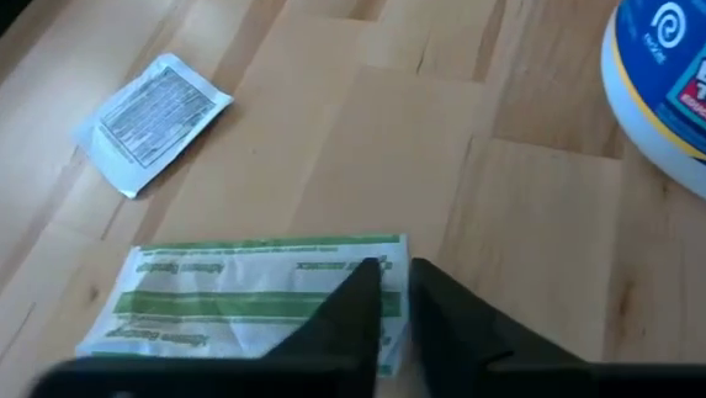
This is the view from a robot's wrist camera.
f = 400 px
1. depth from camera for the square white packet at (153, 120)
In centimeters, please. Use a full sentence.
Along the camera's viewing axis, the square white packet at (153, 120) is 16.3 cm out.
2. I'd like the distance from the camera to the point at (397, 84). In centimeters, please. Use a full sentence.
Relative to the camera, the point at (397, 84) sits at a depth of 15.0 cm.
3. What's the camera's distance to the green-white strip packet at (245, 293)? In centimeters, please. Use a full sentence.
The estimated depth of the green-white strip packet at (245, 293) from the camera is 12.0 cm.
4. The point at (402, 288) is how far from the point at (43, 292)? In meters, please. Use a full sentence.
Between the point at (43, 292) and the point at (402, 288), the distance is 0.126 m.
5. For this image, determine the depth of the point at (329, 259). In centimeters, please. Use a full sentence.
From the lens, the point at (329, 259) is about 12.2 cm away.
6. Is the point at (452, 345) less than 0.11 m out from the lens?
Yes
